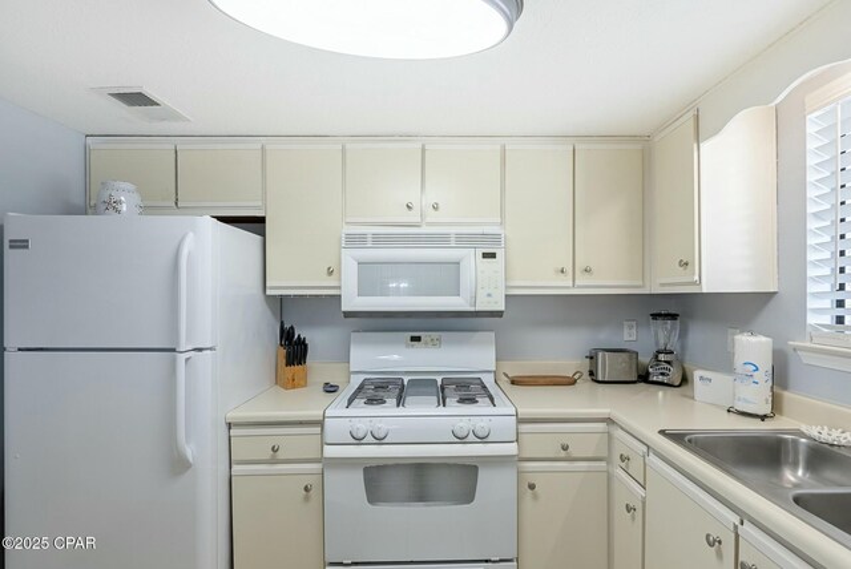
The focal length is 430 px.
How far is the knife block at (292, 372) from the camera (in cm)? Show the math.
Edge pixels: (284, 347), (284, 389)
Physical span: about 22.3 cm
Span in pixels = 389 - 347 = 42 px
Depth = focal length * physical span / span in pixels = 430 * 22.3 / 42 = 228.3 cm
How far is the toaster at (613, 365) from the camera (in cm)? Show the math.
Edge pixels: (588, 365), (639, 365)
Physical span: about 27.4 cm
Span in pixels = 639 - 588 = 51 px
Depth = focal length * physical span / span in pixels = 430 * 27.4 / 51 = 231.0 cm
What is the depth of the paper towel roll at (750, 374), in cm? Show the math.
Edge pixels: (753, 333), (752, 415)
Physical span: about 30.2 cm
Span in pixels = sqrt((753 - 752)^2 + (415 - 333)^2) = 82 px
Depth = focal length * physical span / span in pixels = 430 * 30.2 / 82 = 158.4 cm
